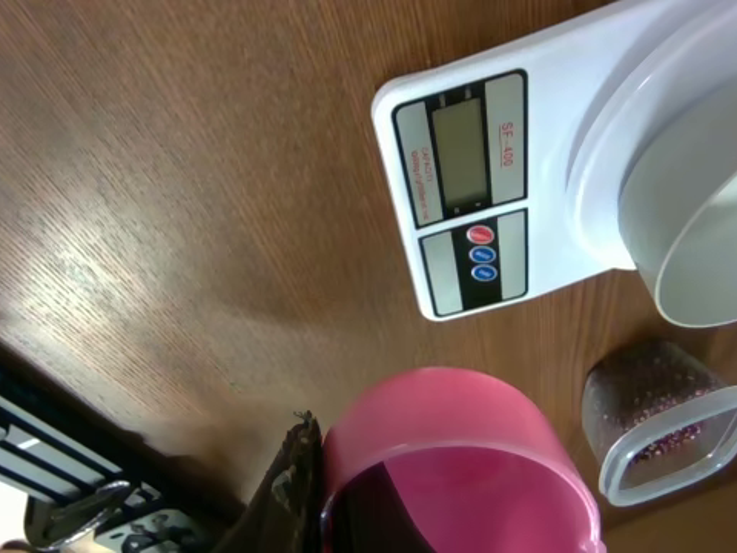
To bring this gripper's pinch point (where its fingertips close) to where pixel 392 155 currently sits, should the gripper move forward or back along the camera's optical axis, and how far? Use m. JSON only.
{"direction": "forward", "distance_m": 0.123}

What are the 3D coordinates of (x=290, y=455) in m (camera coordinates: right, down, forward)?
(-0.012, 0.028, 0.077)

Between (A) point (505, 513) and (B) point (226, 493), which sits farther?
(B) point (226, 493)

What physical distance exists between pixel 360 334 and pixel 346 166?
12.2 centimetres

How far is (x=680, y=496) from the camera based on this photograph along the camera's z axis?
813 millimetres

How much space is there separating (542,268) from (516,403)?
0.692 ft

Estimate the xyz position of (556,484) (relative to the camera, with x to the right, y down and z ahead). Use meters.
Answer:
(0.034, 0.037, 0.091)

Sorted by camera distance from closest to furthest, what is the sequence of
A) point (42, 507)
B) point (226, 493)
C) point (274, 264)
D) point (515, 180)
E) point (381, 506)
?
1. point (381, 506)
2. point (515, 180)
3. point (274, 264)
4. point (42, 507)
5. point (226, 493)

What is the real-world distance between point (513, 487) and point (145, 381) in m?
0.255

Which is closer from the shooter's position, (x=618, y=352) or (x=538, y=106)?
(x=538, y=106)

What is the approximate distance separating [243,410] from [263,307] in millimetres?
101

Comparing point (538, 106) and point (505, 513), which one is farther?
point (538, 106)

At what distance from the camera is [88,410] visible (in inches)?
11.73

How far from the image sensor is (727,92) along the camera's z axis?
0.203 m

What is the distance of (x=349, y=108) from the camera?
214 mm

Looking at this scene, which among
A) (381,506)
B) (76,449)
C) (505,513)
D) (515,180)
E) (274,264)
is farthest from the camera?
(76,449)

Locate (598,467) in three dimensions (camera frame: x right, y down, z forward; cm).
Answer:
(27.1, 22.6, 60.2)

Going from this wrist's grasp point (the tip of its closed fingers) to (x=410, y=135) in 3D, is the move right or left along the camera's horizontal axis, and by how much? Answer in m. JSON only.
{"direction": "right", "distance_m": 0.024}

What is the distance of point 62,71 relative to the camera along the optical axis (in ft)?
0.568

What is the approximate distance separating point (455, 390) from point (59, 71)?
17.9 cm

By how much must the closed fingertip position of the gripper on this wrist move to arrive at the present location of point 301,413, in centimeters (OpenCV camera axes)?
(-4.3, 6.6, 26.6)

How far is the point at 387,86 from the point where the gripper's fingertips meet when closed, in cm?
15.6

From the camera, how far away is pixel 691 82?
0.674ft

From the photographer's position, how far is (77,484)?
31.4 cm

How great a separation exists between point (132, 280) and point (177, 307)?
0.096 ft

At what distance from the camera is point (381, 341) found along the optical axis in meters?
0.330

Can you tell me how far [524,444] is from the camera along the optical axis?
0.079 m
